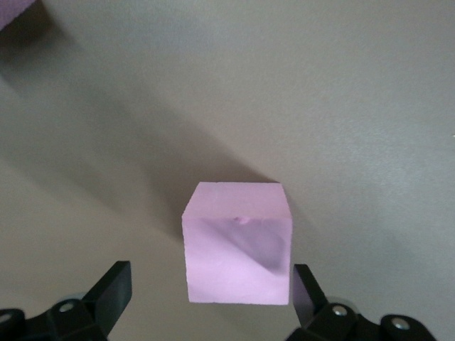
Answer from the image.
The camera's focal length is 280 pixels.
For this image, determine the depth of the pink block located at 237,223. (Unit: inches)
5.7
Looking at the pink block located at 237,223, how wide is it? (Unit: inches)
2.2
